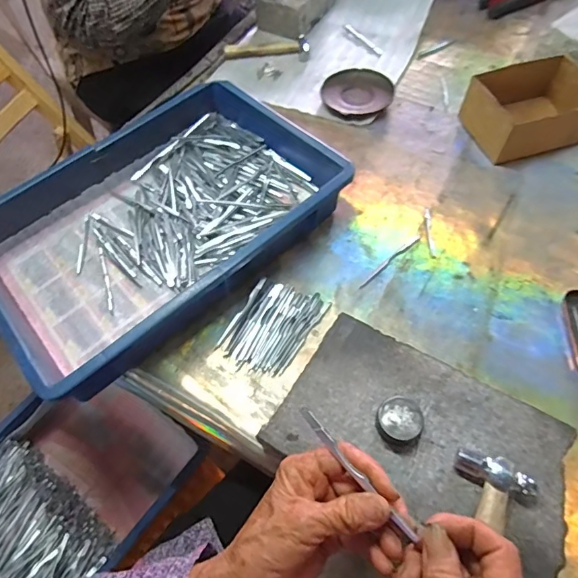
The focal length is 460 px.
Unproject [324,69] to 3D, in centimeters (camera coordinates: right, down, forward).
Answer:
(6.1, -38.5, 79.4)

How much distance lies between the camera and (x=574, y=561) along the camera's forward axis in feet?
1.380

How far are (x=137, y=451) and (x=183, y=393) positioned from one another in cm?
32.6

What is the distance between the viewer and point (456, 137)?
69.9cm

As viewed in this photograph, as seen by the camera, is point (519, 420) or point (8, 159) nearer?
point (519, 420)

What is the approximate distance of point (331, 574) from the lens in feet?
2.935

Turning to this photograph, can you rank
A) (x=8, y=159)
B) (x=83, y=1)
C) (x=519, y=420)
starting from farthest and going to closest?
(x=8, y=159) > (x=83, y=1) > (x=519, y=420)

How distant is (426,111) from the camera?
28.98 inches

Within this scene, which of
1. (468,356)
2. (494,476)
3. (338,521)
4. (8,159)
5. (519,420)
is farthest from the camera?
(8,159)

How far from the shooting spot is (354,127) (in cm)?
71.6

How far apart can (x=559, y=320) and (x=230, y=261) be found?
1.249 ft

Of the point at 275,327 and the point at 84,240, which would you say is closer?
the point at 275,327

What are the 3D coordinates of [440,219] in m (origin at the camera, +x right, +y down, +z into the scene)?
(0.199, -0.093, 0.617)

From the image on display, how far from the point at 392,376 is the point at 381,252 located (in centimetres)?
19.7

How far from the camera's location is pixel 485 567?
264mm

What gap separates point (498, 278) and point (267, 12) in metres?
0.641

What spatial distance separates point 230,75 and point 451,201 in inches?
17.81

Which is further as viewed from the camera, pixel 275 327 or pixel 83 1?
pixel 83 1

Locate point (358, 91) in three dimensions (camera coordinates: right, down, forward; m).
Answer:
(0.115, -0.329, 0.757)

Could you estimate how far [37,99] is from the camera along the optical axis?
100.0cm

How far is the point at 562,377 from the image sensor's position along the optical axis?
511 millimetres

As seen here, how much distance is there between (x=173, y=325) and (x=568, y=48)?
28.42 inches

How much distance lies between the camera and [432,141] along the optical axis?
69.4 centimetres
